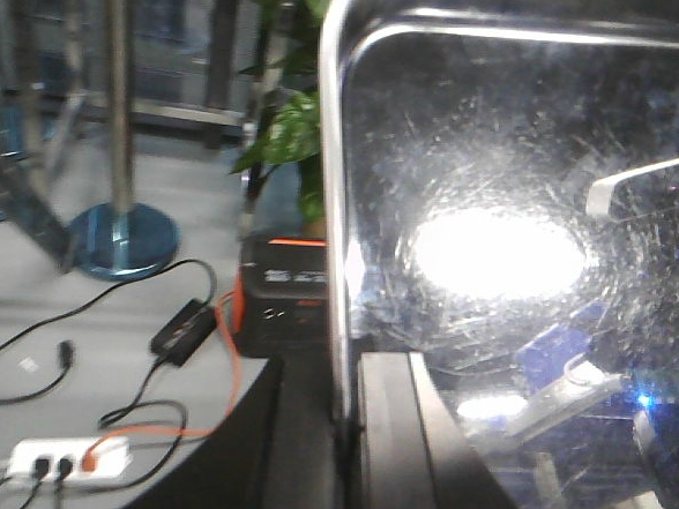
1. I want to know how far the silver tray at pixel (498, 147) is from the camera.
7.1 inches
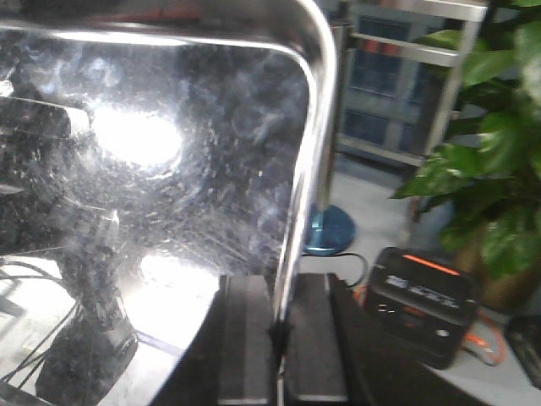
2. I want to know how far the point at (68, 283) is from the camera.
7.2 inches
